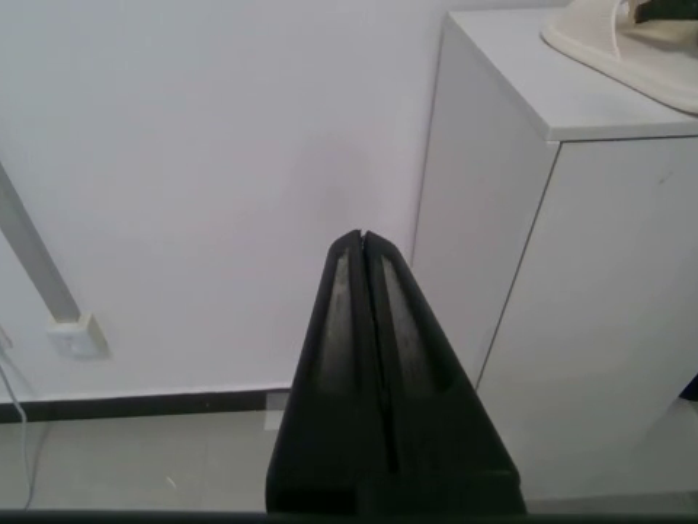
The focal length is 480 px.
1. Estimate the distance between the camera and the spot at <662, 54>. Report lengths in centimeters.
~41.1 cm
2. I'd like to know which is nearer the camera: the spot at <524, 217> or the spot at <137, 249>.
the spot at <524, 217>
3. For this image, determine the depth of the spot at <42, 125>. Report lengths in centimeters.
~61.8 cm
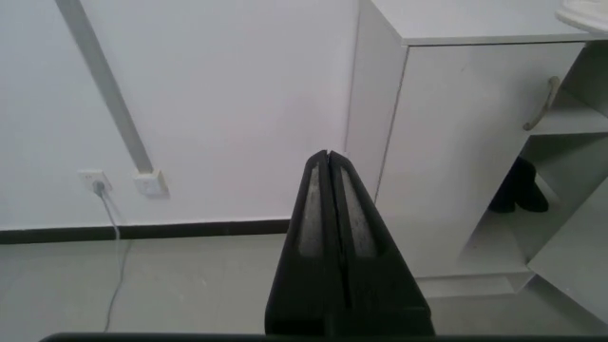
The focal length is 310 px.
4. Estimate the distance between the camera and the spot at <418, 109>. Report lengths in centimeters.
~52.2 cm
5. I'd like to know which is nearer the camera: the spot at <274, 259> or the spot at <536, 76>.
the spot at <536, 76>
6. For this image, determine the depth of the spot at <360, 33>. Report lengths in centimeters.
~68.6 cm
